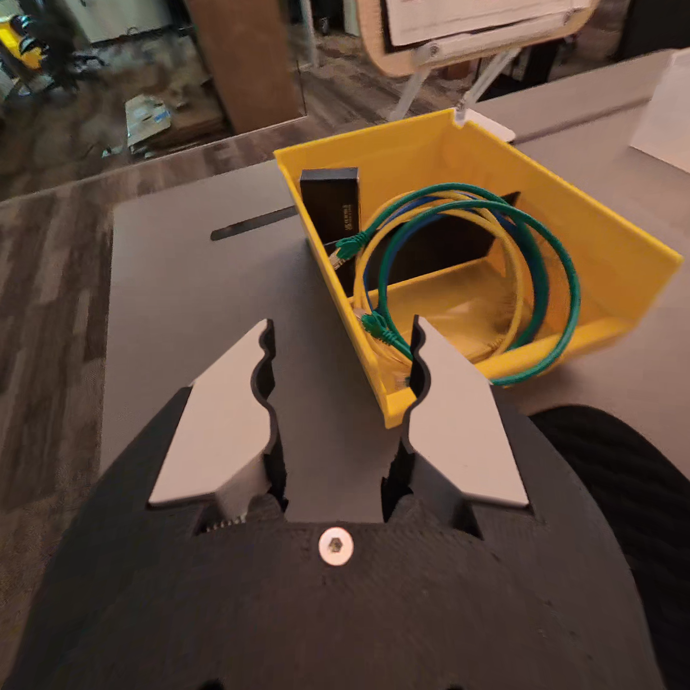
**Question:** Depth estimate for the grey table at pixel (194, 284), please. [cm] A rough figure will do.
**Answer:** around 35 cm

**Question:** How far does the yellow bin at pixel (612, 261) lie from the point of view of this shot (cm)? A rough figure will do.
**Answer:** around 22 cm

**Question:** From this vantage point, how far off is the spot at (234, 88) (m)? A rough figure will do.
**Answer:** around 2.09 m

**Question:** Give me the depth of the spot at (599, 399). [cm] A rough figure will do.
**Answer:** around 24 cm

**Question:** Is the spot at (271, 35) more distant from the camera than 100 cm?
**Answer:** yes

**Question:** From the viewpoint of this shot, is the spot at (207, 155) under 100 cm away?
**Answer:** no

